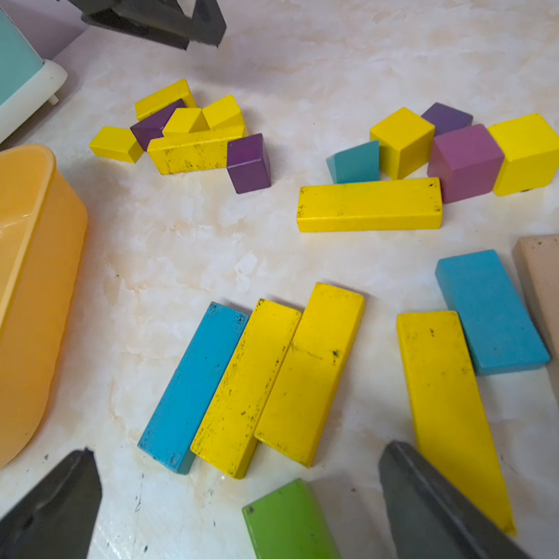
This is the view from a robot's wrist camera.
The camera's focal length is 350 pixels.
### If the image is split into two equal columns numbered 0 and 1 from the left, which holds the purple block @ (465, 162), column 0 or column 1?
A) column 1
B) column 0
A) column 1

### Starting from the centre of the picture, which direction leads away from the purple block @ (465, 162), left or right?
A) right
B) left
B) left

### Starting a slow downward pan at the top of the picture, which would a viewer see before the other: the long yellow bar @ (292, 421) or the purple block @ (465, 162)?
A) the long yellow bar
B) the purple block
B) the purple block

